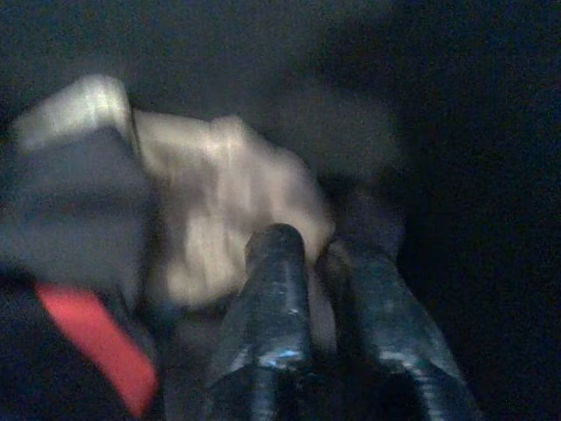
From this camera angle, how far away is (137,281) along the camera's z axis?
0.328 feet

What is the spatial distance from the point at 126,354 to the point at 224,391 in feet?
0.17

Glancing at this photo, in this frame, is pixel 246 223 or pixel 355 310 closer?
pixel 355 310

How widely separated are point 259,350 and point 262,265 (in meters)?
0.02

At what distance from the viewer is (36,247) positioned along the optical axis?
0.298 ft

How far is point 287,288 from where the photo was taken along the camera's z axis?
62mm

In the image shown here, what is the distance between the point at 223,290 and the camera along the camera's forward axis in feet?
0.39

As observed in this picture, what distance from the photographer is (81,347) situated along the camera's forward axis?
86 mm

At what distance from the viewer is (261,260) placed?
0.227 feet

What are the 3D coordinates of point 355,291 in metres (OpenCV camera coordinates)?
(0.012, 0.014, 0.062)

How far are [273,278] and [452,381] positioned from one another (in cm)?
3.2

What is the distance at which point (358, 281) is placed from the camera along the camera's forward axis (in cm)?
6.4

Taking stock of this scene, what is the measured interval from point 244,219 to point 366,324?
7.8cm

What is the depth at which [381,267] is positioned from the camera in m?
0.07

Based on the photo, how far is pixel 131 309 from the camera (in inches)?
3.80

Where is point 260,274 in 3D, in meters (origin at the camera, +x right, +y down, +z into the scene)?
(-0.004, 0.011, 0.065)

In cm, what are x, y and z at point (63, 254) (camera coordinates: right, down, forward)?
(-5.8, 1.1, 9.2)

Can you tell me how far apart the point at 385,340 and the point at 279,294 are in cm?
1.8

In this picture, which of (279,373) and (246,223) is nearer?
(279,373)

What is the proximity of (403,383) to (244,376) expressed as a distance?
23 millimetres
